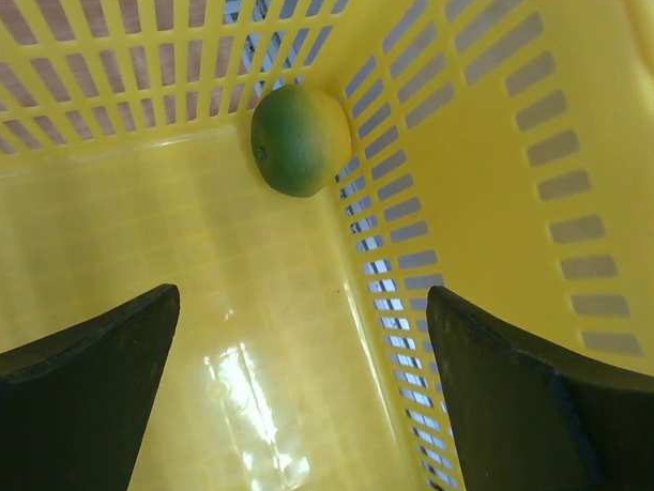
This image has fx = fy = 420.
In camera coordinates, the point at [318, 480] has a depth of 31.3 cm.
The picture puts the point at [330, 70] at a depth of 27.6 cm.
The estimated depth of the point at [211, 418] from the camera is 29.2 cm.
